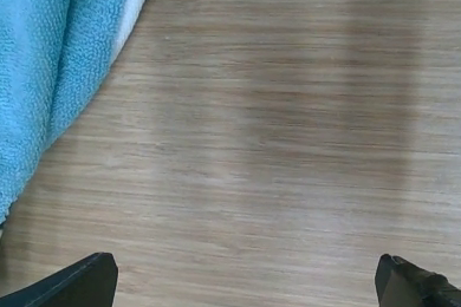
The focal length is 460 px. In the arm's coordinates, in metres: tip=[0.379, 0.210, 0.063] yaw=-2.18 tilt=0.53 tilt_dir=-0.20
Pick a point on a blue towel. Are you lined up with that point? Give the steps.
Blue towel: at (5, 20)
Spot straight below the gripper: (272, 206)
Offset right in the image ≈ -0.101 m
Offset up in the image ≈ 0.071 m
Image right, in the arm's axes = (cos(yaw), sin(yaw)) = (cos(-2.18), sin(-2.18)) = (-0.572, -0.820)
Image up, in the arm's axes = (-sin(yaw), cos(yaw)) = (0.820, -0.572)
Move = offset right × image right + offset up × image up = -0.101 × (-0.572, -0.820) + 0.071 × (0.820, -0.572) = (0.116, 0.042) m
New position = tip + move = (0.379, 0.210) + (0.116, 0.042) = (0.495, 0.252) m
Length of the move = √(0.116² + 0.042²) = 0.123 m
Lined up (within 0.02 m)? 0.123 ≥ 0.02, so no
